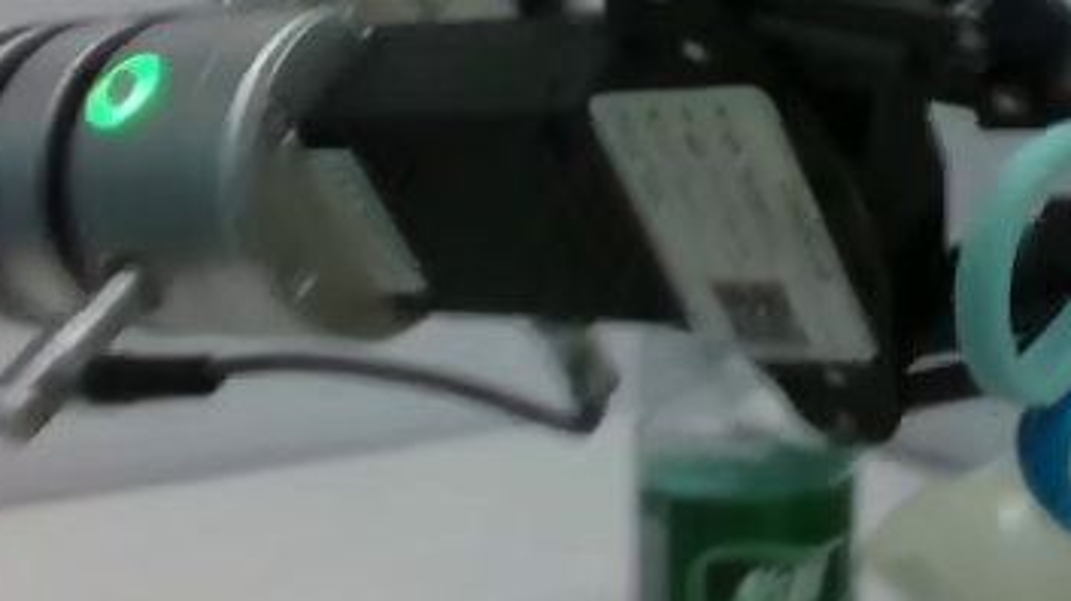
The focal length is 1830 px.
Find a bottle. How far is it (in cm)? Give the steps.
Pixel: (744, 490)
Edges: (638, 566), (851, 566)
Apparent size = 851 - 638 = 213 px
True size ≈ 5.4 cm
Distance = focal length × true size / apparent size = 1830 × 5.4 / 213 = 46.4 cm
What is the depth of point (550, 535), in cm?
72.4
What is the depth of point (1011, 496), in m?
0.57
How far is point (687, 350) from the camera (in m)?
0.46
